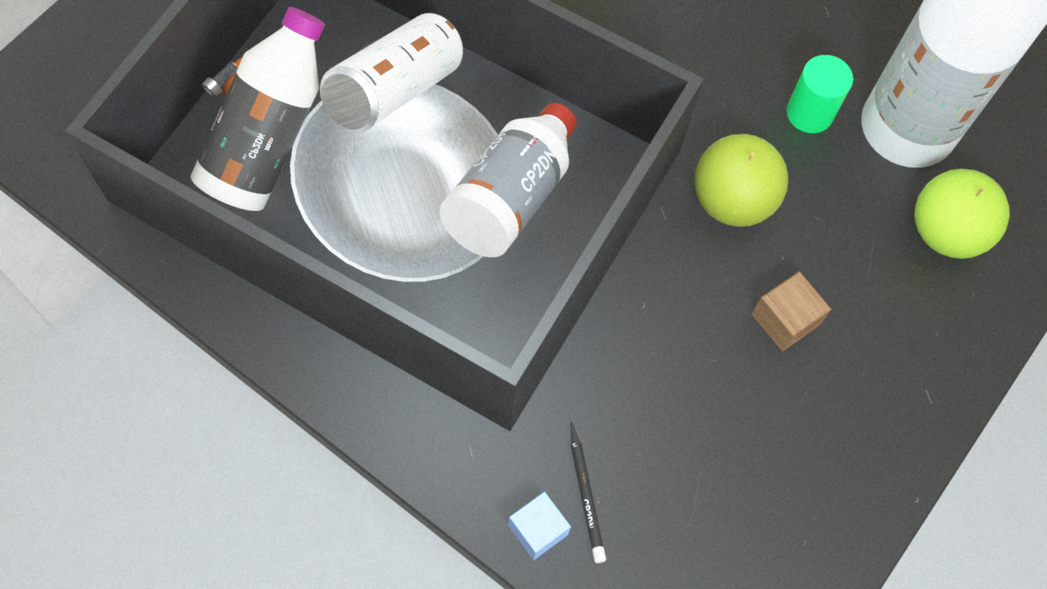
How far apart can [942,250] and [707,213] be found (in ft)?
0.652

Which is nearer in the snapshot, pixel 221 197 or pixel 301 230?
pixel 221 197

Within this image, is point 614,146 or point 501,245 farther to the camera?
point 614,146

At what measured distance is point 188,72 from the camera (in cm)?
105.3

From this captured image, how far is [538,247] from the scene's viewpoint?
1053mm

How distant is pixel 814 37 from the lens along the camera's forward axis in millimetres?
1149

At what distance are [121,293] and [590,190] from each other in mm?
998

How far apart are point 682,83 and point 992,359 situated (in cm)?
35.0

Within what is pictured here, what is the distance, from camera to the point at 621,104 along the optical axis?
106.6 centimetres

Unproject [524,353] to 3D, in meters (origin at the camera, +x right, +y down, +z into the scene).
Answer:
(0.001, 0.042, 0.893)

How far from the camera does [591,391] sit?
1010 mm

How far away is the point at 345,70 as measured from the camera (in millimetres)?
918

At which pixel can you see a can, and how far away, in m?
(390, 72), 0.935 m

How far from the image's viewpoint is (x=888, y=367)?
40.48 inches

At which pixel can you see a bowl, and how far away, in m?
[390,184], 1.021 m

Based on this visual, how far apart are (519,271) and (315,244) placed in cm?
17.4

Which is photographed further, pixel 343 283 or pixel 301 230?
pixel 301 230

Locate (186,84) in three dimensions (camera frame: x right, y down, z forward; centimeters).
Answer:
(-29.0, -18.1, 106.1)

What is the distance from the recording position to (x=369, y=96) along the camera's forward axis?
91.7cm
